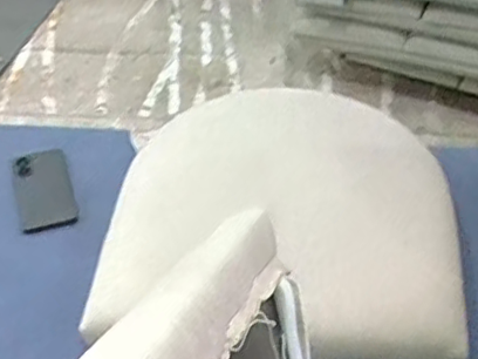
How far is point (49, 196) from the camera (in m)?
1.010
